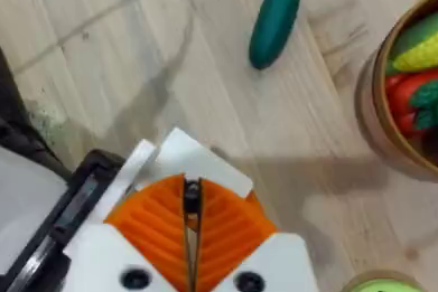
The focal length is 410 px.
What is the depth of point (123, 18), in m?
0.403
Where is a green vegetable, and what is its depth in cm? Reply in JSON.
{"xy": [276, 19], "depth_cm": 35.0}
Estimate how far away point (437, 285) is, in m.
0.368
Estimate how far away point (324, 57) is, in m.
0.376
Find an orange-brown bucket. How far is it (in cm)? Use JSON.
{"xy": [403, 146], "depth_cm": 27.9}
